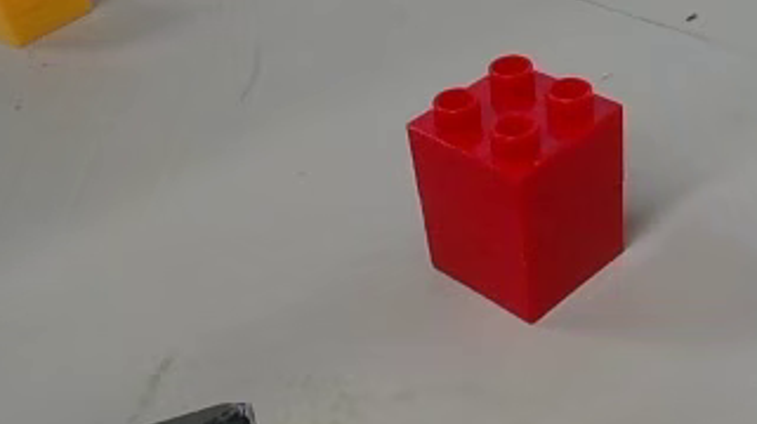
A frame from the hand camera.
Tell me how wide the red cube is.
=> 4.2 centimetres.
Distance of the red cube from the lens?
=> 17.4 centimetres.
